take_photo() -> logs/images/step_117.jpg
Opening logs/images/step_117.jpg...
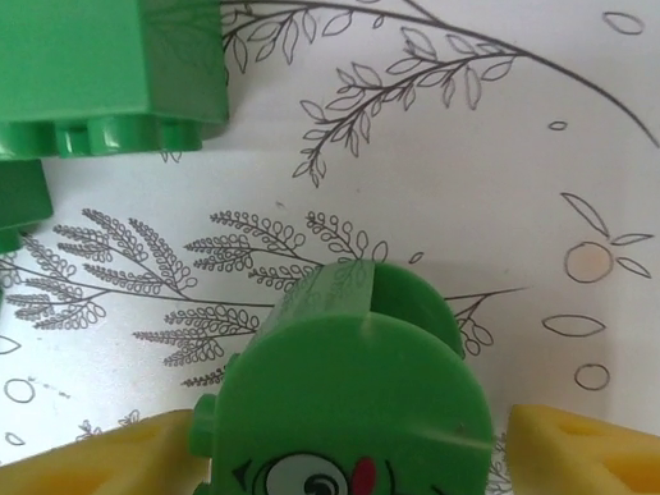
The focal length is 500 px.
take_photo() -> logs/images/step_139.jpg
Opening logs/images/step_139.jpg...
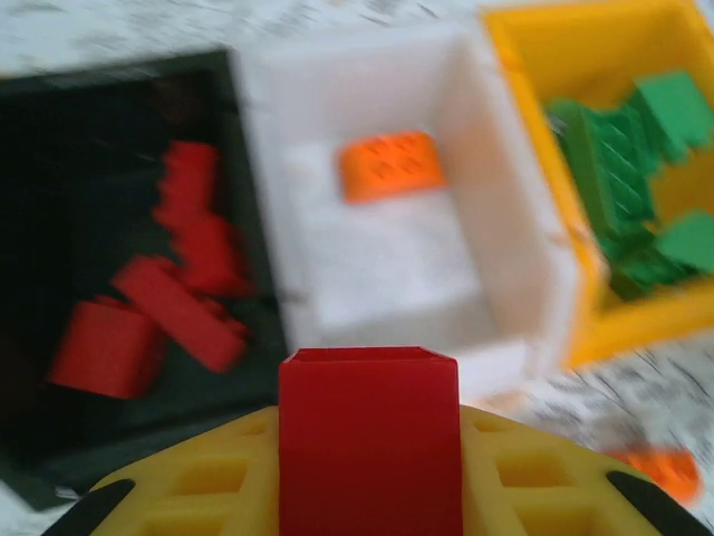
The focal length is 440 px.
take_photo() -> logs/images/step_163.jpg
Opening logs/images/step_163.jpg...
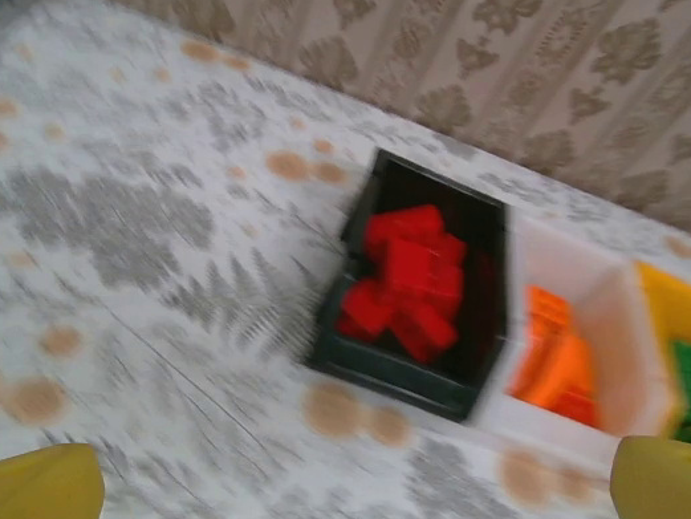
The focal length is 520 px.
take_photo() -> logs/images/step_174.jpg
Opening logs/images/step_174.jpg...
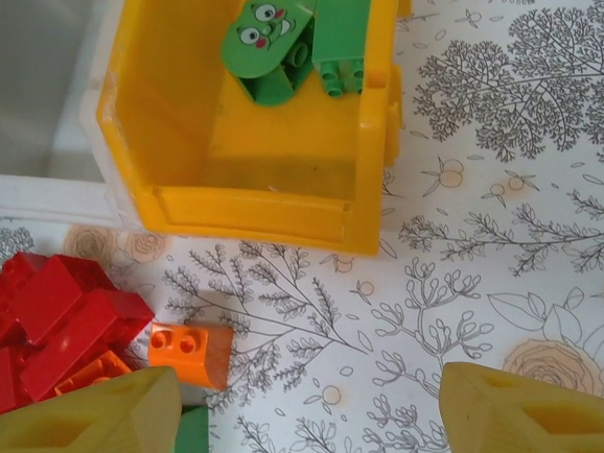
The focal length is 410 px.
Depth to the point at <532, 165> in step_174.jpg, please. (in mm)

197 millimetres from the camera.

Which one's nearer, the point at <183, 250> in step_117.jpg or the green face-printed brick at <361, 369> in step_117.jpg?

The green face-printed brick at <361, 369> in step_117.jpg, it seems.

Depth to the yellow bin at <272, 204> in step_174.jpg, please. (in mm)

It's roughly 181 millimetres from the lens.

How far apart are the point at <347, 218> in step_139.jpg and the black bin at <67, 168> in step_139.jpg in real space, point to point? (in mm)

I'd say 155 millimetres.

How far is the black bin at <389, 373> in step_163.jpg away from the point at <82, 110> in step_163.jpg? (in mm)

339 millimetres or so.

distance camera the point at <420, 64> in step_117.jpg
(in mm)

That's 86 millimetres.

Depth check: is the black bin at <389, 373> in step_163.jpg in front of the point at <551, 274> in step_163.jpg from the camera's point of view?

Yes

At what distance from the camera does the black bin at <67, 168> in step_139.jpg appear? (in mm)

Its depth is about 233 millimetres.

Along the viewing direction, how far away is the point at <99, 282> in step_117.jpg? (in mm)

101 millimetres from the camera.

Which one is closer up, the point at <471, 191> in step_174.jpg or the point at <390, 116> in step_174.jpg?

The point at <390, 116> in step_174.jpg sits closer.

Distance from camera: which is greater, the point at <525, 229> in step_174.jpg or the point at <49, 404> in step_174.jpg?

The point at <525, 229> in step_174.jpg, by depth.

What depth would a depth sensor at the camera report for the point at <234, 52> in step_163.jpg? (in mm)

About 576 millimetres.

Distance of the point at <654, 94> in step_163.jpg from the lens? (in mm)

Close to 564 millimetres.

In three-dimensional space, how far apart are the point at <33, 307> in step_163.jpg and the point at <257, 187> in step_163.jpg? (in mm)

Best guess: 201 millimetres.

